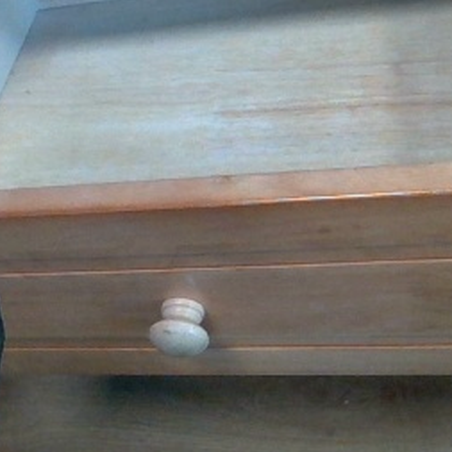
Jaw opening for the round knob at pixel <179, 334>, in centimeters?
2.1 centimeters
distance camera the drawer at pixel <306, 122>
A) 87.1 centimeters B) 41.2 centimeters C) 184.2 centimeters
B
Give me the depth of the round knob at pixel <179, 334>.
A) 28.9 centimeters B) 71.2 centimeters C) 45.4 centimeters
A
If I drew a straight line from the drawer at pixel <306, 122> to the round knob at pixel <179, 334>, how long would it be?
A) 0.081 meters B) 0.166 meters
B
